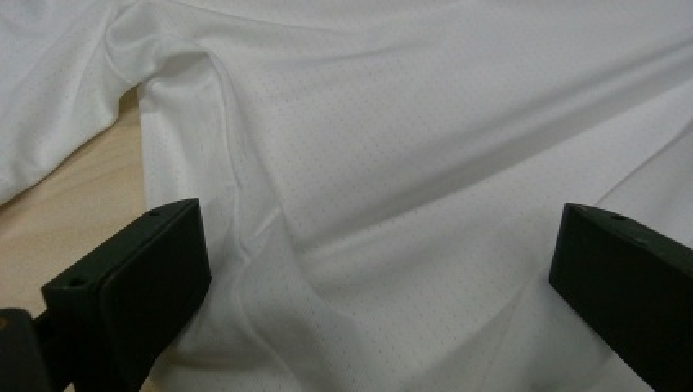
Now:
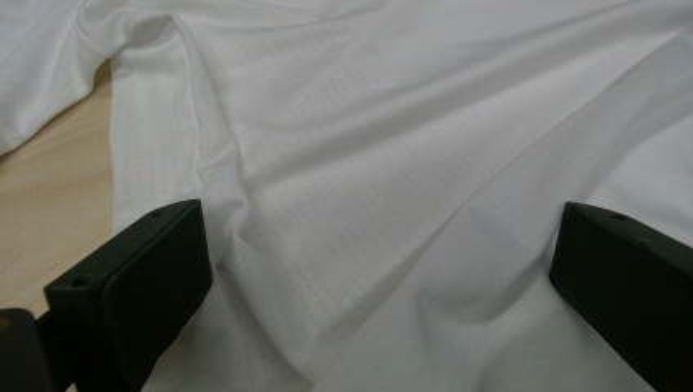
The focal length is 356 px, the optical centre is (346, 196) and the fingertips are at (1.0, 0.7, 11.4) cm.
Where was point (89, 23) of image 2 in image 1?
[116, 45]
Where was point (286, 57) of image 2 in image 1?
[336, 95]
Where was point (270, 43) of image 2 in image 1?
[318, 78]
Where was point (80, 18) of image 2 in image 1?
[107, 38]
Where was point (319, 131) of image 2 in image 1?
[382, 184]
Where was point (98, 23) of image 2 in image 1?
[126, 46]
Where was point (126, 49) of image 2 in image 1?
[155, 79]
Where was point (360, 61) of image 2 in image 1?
[419, 104]
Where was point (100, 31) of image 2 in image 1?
[128, 58]
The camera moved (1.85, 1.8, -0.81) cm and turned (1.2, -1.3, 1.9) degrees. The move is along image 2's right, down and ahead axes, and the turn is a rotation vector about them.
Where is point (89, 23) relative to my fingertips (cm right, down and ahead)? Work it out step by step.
Same point in image 1: (116, 45)
Lens distortion: small
With the camera's turn undone = (116, 45) rotated by (-1.2, 1.3, -1.9) degrees = (125, 63)
Shift in y = 63 - 23 = 40 px
Pixels from centre = 63 - 196 = -133 px
Depth = (focal length × move down - pixels from centre × move ahead) / shift = (356 × 1.8 - (-133) × (-0.81)) / 40 = (640.8 - 107.73) / 40 = 533.07 / 40 = 13.3 cm
Right of the camera = (x - centre x) × depth / focal length = (89 - 346) × 13.3 / 356 = -9.6 cm
Down from the camera = (y - centre y) × depth / focal length = (23 - 196) × 13.3 / 356 = -6.5 cm
From the fingertips = (right, down, depth) - fingertips = (-9.6, -6.5, 13.3) - (1.0, 0.7, 11.4) = (-10.6, -7.2, 1.9) cm
Between the fingers? no
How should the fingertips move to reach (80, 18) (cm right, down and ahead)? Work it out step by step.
Same point in image 1: (107, 38)
Lens distortion: small
With the camera's turn undone = (107, 38) rotated by (-1.2, 1.3, -1.9) degrees = (116, 57)
Shift in y = 57 - 18 = 39 px
Pixels from centre = 57 - 196 = -139 px
Depth = (focal length × move down - pixels from centre × move ahead) / shift = (356 × 1.8 - (-139) × (-0.81)) / 39 = (640.8 - 112.59) / 39 = 528.21 / 39 = 13.5 cm
Right of the camera = (x - centre x) × depth / focal length = (80 - 346) × 13.5 / 356 = -10.1 cm
Down from the camera = (y - centre y) × depth / focal length = (18 - 196) × 13.5 / 356 = -6.8 cm
From the fingertips = (right, down, depth) - fingertips = (-10.1, -6.8, 13.5) - (1.0, 0.7, 11.4) = (-11.1, -7.5, 2.1) cm
Between the fingers? no
